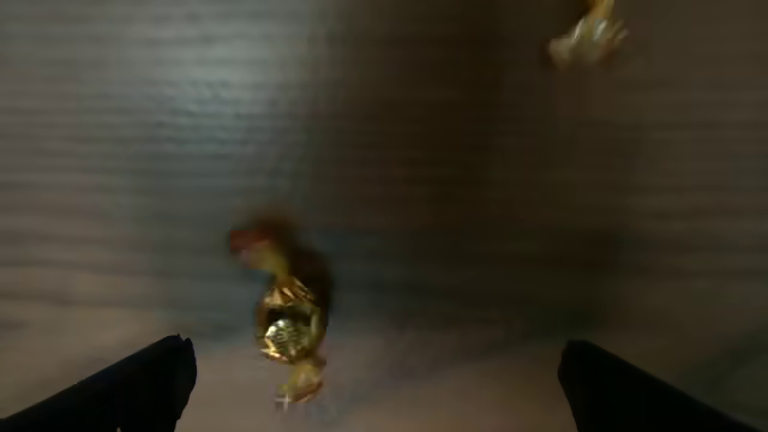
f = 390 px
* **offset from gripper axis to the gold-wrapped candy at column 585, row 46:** 5 cm to the right, then 7 cm up
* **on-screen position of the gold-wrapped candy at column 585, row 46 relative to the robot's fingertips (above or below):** above
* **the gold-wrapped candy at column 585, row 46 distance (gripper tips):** 9 cm
